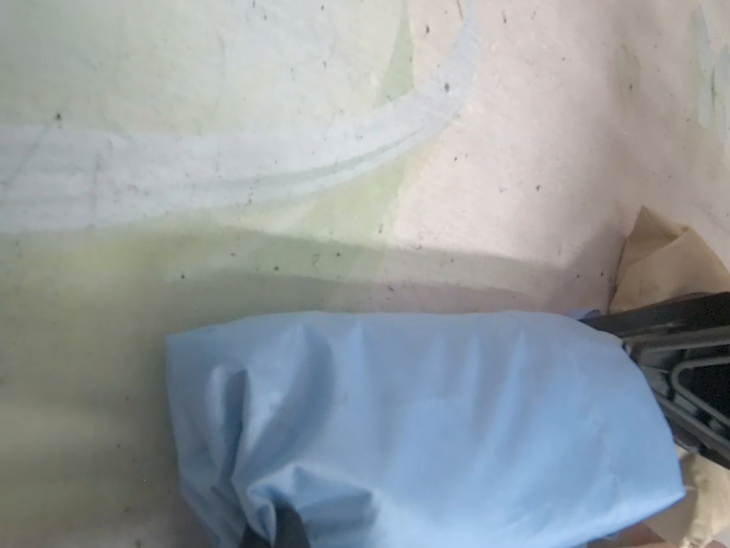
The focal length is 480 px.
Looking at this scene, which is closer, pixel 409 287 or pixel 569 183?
pixel 409 287

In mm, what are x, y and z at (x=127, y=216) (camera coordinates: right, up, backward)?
(-50, 11, -93)

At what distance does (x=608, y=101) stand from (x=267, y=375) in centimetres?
26.4

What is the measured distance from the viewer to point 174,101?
0.10m

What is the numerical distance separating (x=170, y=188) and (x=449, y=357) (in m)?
0.07

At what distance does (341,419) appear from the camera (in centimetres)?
9.3

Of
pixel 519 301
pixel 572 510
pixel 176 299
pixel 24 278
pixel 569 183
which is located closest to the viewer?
pixel 24 278

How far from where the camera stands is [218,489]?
0.09 m

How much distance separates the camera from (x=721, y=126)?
0.46m

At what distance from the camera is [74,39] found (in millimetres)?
85

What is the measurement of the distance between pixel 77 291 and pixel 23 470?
0.107ft

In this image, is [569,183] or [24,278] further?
[569,183]

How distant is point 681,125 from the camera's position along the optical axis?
0.38 metres

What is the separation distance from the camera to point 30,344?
79 millimetres

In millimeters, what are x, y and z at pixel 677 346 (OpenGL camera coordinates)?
(107, -24, -193)

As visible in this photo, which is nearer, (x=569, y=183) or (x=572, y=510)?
(x=572, y=510)

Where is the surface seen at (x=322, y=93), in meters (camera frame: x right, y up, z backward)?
(-0.013, 0.047, -0.133)

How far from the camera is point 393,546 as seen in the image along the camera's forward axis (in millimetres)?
91

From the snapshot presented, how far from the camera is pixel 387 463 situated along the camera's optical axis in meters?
0.10

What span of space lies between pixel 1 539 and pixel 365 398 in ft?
0.24

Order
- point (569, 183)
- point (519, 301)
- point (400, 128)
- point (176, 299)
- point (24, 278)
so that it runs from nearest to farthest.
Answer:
point (24, 278) → point (176, 299) → point (400, 128) → point (519, 301) → point (569, 183)

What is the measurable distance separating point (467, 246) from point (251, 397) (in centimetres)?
11.8

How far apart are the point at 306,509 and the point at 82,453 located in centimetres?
4.6
